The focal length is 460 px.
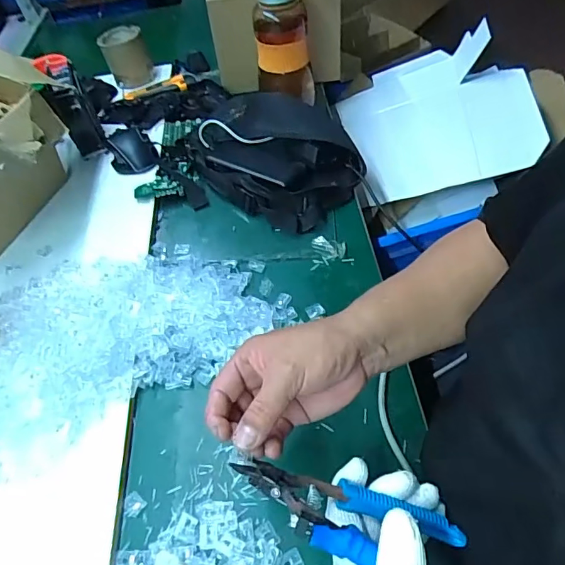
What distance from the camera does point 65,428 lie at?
46.0 cm

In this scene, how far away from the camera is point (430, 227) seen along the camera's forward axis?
0.687m

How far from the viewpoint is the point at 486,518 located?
0.320 metres

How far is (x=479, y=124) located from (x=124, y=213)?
27.70 inches

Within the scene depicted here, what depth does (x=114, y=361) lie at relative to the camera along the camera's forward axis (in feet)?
1.608

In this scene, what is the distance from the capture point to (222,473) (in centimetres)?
44.1

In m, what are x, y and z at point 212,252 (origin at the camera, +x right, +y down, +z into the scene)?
(-0.095, -0.041, 0.619)

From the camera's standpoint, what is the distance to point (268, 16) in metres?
0.671

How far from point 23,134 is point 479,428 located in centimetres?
59.3

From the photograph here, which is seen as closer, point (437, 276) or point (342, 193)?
point (437, 276)

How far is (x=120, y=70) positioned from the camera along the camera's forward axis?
0.881 meters

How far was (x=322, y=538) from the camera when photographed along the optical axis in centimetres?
29.6

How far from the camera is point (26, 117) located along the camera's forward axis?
57.3cm

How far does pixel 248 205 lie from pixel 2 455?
1.347ft

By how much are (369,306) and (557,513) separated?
19.2 cm

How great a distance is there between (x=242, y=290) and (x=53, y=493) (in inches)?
11.39

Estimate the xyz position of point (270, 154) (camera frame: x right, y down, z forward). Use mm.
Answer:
(-18, -197, 705)

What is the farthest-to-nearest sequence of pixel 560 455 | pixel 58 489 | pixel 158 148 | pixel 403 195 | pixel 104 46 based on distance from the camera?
pixel 403 195 → pixel 104 46 → pixel 158 148 → pixel 58 489 → pixel 560 455

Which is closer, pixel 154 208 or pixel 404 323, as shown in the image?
pixel 404 323

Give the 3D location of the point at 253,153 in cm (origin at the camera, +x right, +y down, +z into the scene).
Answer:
(-4.5, -20.1, 71.1)

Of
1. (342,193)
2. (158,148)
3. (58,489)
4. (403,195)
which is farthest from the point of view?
(403,195)

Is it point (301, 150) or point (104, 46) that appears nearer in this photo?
point (301, 150)

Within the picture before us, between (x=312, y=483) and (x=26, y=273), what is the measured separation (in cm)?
48.1
